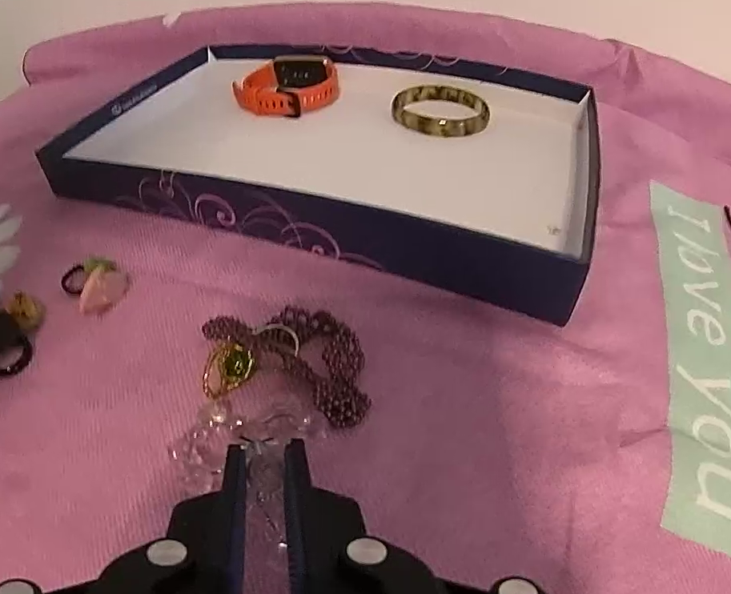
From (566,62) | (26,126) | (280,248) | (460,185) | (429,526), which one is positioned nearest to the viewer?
(429,526)

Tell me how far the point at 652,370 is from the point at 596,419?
3.7 cm

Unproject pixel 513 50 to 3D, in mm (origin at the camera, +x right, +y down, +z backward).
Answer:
(129, -199, -352)

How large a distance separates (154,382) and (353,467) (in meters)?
0.078

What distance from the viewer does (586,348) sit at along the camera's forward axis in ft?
0.554

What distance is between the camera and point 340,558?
0.241ft

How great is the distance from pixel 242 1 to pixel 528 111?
1.003 feet

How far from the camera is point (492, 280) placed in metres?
0.176

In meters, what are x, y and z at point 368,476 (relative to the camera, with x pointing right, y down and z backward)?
(0.002, 0.052, -0.138)

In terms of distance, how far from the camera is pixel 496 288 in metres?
0.178

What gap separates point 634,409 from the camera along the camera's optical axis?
15.0cm

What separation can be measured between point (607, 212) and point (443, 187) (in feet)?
0.286

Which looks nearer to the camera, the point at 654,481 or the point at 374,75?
the point at 654,481

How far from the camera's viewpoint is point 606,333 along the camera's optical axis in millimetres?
174

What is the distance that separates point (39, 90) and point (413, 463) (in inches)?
23.35

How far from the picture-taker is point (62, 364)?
0.167m

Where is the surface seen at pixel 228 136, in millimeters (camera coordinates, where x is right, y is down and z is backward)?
(-83, -103, -291)

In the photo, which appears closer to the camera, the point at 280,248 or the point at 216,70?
the point at 280,248

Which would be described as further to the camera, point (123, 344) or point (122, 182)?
point (122, 182)

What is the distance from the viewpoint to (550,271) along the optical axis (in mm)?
162

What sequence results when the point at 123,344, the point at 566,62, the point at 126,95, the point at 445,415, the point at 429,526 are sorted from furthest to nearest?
the point at 566,62
the point at 126,95
the point at 123,344
the point at 445,415
the point at 429,526

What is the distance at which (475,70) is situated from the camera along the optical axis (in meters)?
0.298

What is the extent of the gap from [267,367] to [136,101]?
0.835ft
